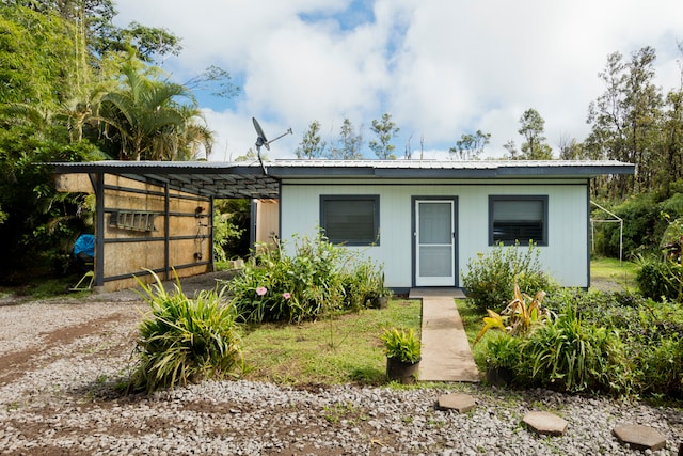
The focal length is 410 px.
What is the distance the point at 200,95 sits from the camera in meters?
16.2

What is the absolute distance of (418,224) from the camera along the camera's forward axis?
7945 mm

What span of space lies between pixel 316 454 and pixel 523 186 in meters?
6.84

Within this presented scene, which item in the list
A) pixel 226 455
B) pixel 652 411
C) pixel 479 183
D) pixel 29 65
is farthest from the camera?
pixel 29 65

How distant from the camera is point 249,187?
10328 mm

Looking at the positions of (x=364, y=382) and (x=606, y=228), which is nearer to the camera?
(x=364, y=382)

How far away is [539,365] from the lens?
3.12 m

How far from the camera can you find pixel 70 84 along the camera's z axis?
1270cm

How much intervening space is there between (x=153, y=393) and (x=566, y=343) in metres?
3.16

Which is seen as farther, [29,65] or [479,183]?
[29,65]

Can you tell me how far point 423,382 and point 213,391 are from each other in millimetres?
1684

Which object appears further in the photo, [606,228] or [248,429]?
[606,228]

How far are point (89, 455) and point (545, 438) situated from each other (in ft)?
8.87

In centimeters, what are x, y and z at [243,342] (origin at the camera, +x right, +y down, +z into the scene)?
(-109, 128, 464)

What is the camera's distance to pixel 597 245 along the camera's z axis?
1552cm

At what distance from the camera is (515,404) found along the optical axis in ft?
9.82

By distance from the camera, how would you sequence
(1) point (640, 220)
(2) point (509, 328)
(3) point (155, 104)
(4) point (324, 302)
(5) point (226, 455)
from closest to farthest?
(5) point (226, 455) < (2) point (509, 328) < (4) point (324, 302) < (3) point (155, 104) < (1) point (640, 220)

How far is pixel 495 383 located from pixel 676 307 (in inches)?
77.6

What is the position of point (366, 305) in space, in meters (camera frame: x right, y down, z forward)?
(0.39, 1.21, 6.44)

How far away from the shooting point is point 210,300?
361 cm

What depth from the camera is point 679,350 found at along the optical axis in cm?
302

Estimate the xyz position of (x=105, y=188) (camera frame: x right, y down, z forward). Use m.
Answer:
(-4.54, -0.76, 7.94)

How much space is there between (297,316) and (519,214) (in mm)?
4830
